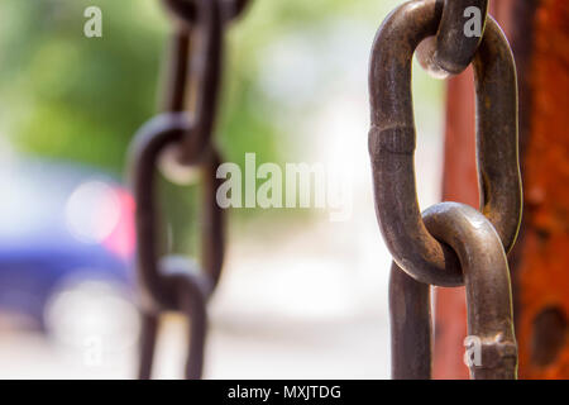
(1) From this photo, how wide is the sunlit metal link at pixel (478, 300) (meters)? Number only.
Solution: 0.028
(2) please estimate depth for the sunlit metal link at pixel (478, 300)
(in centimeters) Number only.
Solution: 25.2
